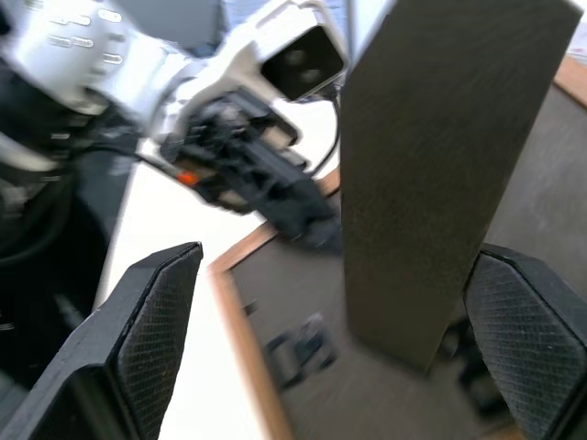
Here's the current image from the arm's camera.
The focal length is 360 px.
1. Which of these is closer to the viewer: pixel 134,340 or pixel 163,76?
pixel 134,340
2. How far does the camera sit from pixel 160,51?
207 mm
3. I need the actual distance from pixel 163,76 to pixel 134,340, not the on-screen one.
178 mm
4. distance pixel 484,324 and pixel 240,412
203 mm
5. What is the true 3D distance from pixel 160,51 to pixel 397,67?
174 mm
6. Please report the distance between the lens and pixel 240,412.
243 mm
